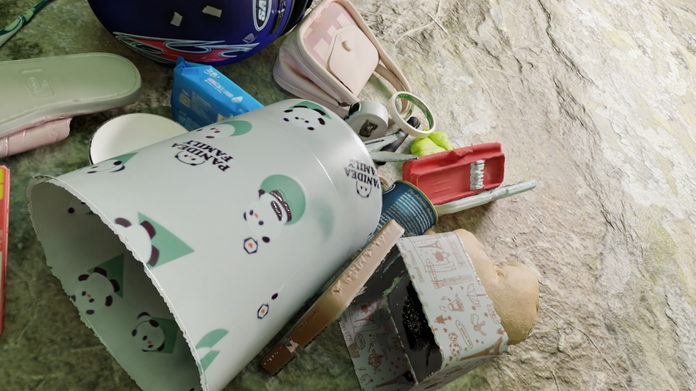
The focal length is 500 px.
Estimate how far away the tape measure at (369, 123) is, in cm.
75.7
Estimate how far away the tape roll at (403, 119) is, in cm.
79.4
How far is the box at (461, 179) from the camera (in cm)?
73.7
